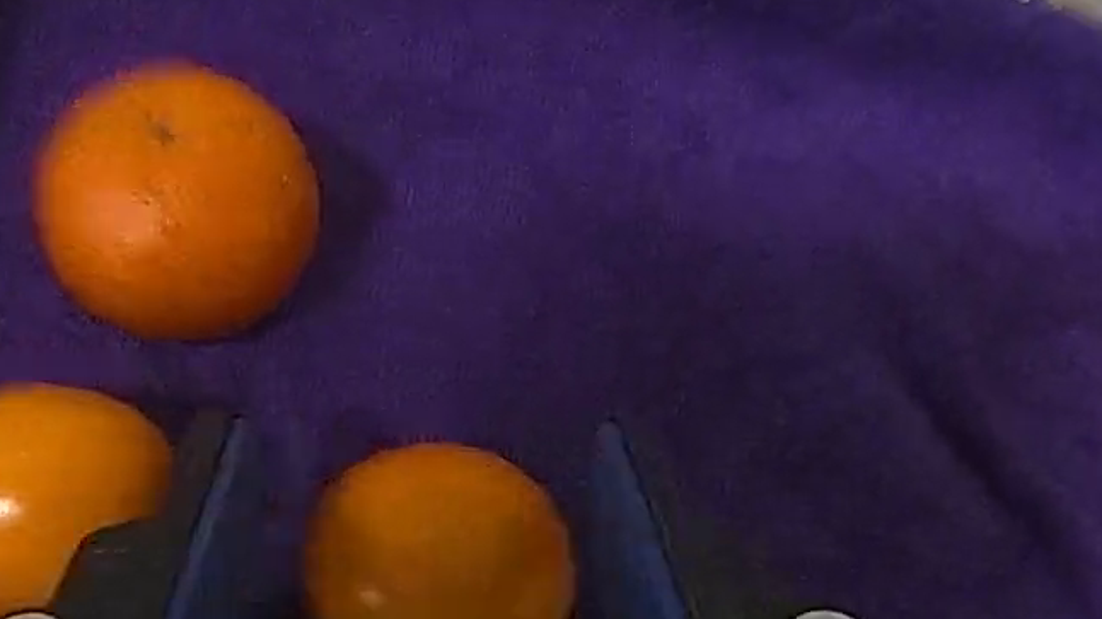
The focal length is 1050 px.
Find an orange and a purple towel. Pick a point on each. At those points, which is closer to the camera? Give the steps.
Orange: at (171, 185), depth ≈ 14.1 cm
Purple towel: at (759, 185), depth ≈ 19.8 cm
Compare the depths: 14.1 < 19.8
Closer to the camera: orange
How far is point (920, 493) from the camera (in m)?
0.16
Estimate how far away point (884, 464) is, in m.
0.17
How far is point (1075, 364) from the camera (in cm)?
18.8
